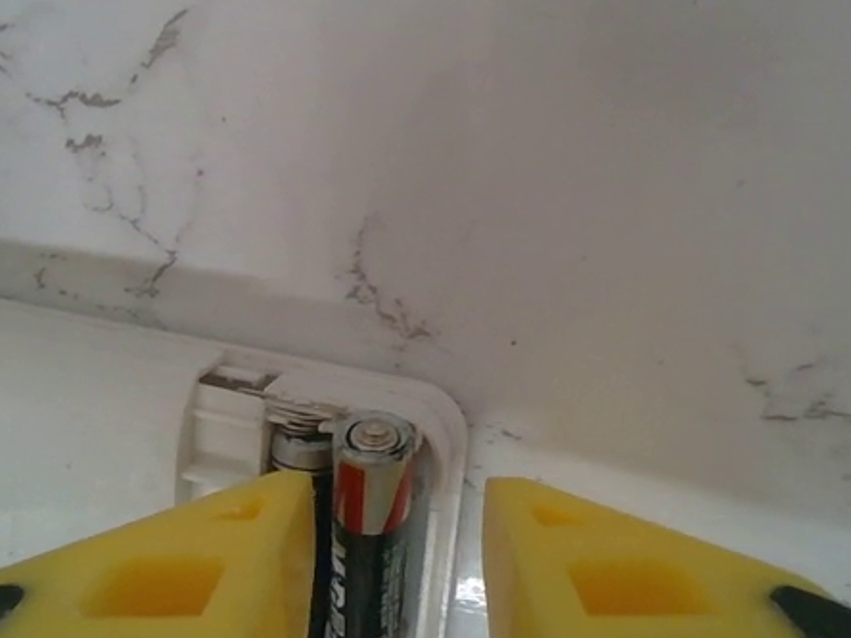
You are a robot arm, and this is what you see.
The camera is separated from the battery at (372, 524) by 9.1 centimeters.
